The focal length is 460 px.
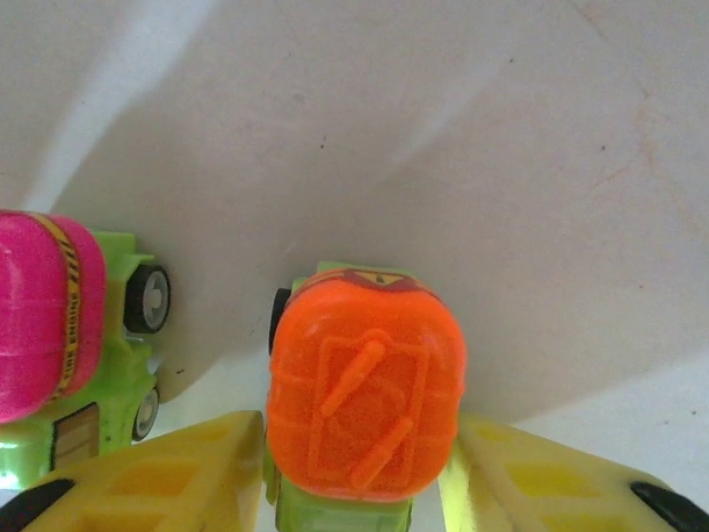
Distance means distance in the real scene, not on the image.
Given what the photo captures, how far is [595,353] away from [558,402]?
0.041 ft

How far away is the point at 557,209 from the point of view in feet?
0.283

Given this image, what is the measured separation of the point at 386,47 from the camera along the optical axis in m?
0.081

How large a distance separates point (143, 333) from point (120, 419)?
1.9 centimetres

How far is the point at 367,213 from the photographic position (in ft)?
0.285

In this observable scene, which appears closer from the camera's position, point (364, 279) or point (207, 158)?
point (364, 279)

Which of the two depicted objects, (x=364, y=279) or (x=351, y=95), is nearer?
(x=364, y=279)

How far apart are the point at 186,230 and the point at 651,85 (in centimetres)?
9.0

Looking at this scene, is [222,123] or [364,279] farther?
[222,123]

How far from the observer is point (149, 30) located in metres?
0.081

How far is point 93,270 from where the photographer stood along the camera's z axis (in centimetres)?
6.7

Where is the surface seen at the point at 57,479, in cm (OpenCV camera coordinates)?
(-4.2, 3.0, 6.3)

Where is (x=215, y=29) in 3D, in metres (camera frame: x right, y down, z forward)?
(-0.025, -0.042, 0.081)

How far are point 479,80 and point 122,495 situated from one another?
3.44 inches

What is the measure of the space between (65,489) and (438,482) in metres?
0.070

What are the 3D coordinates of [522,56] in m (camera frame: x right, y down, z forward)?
(0.030, -0.037, 0.081)

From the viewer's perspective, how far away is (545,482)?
0.072m

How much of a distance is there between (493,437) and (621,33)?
0.243 feet

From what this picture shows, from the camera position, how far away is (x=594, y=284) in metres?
0.089

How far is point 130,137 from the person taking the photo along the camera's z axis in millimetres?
85

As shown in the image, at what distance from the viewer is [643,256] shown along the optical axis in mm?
88
